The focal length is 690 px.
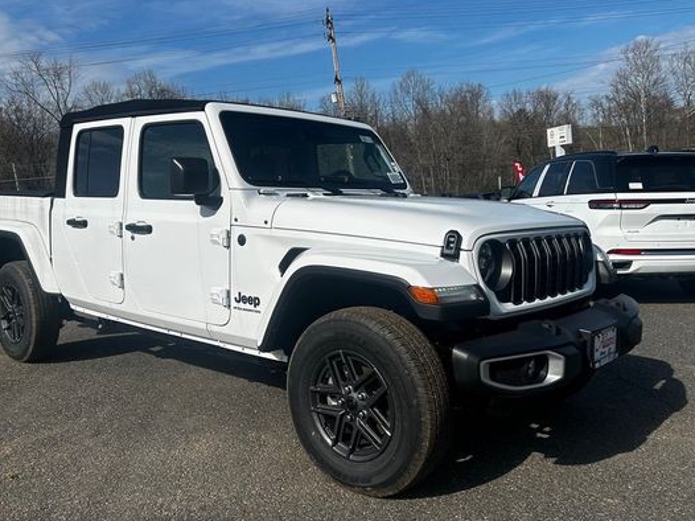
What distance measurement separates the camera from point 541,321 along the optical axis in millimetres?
3422

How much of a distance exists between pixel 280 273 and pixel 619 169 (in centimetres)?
576

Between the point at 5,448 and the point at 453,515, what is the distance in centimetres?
278

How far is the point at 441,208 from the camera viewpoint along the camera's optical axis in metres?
3.77

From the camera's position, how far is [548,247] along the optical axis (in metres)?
3.71

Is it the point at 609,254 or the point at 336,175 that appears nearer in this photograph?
the point at 336,175

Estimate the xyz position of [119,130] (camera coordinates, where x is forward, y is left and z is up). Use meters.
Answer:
(4.96, 1.63, 0.93)

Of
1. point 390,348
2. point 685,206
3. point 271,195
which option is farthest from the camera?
point 685,206

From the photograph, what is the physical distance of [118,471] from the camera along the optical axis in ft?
12.4

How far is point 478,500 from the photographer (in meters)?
3.30

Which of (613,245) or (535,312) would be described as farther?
(613,245)

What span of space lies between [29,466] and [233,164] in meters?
2.10

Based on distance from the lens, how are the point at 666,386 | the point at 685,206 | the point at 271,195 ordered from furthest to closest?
the point at 685,206, the point at 666,386, the point at 271,195

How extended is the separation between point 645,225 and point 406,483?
5824 millimetres

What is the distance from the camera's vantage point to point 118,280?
16.1 feet

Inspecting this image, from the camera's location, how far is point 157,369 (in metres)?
5.84

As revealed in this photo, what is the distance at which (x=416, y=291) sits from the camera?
311cm

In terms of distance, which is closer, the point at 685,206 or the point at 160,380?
the point at 160,380

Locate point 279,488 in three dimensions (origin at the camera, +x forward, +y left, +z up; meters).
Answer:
(3.50, 0.35, -1.17)

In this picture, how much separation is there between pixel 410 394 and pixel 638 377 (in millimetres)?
2830

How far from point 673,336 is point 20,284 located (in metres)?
5.91

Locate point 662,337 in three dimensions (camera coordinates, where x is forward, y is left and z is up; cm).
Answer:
(645, -295, -72)

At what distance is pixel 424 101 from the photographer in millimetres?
52207
